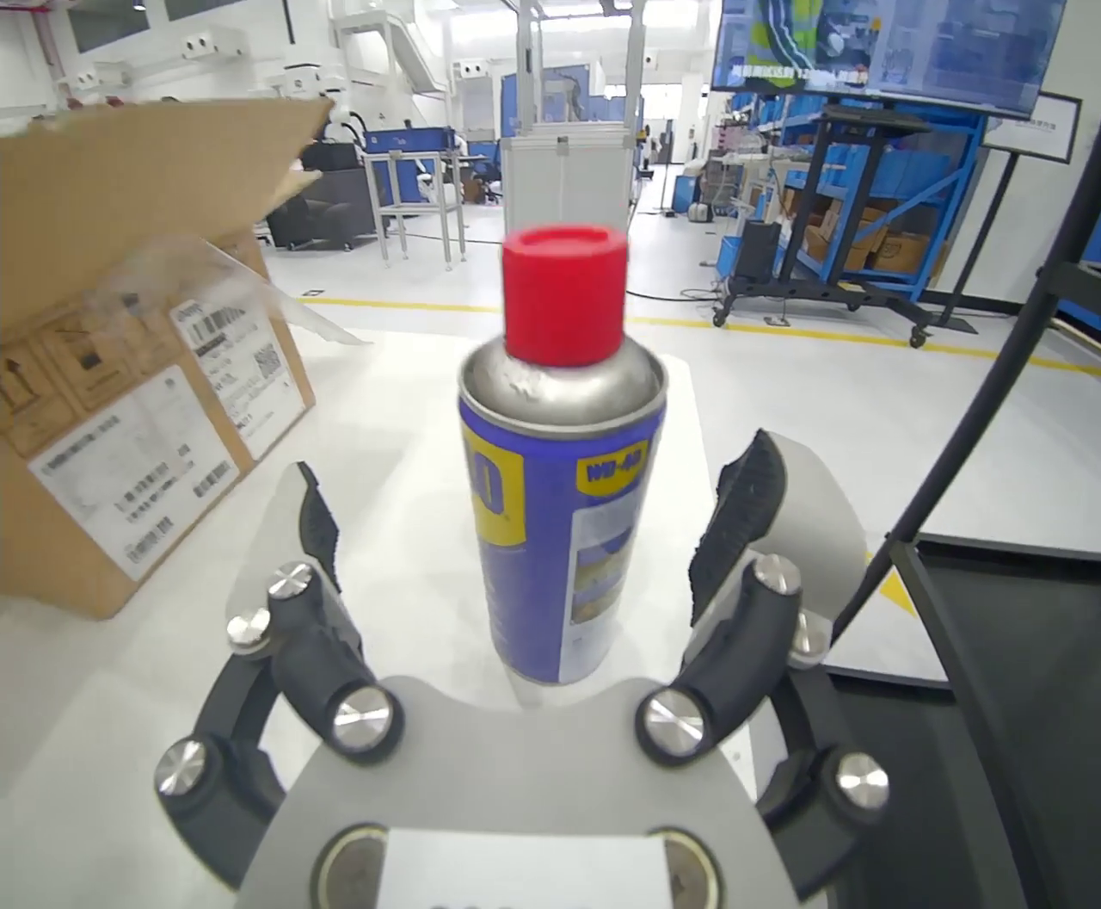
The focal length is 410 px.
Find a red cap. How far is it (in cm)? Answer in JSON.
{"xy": [564, 301], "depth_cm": 9.4}
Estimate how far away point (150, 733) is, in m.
0.181
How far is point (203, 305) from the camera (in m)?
0.264
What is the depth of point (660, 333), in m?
2.459
